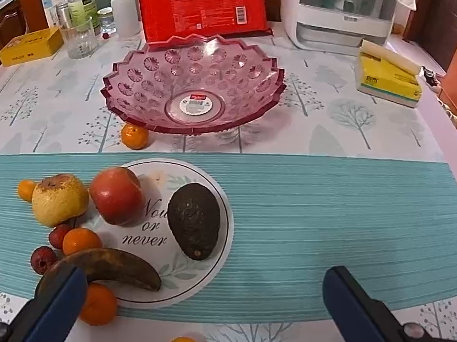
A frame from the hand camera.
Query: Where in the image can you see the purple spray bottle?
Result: No purple spray bottle visible
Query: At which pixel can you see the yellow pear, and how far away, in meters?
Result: (59, 199), 0.302m
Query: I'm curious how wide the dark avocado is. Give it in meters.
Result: 0.056
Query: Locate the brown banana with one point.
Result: (113, 269)
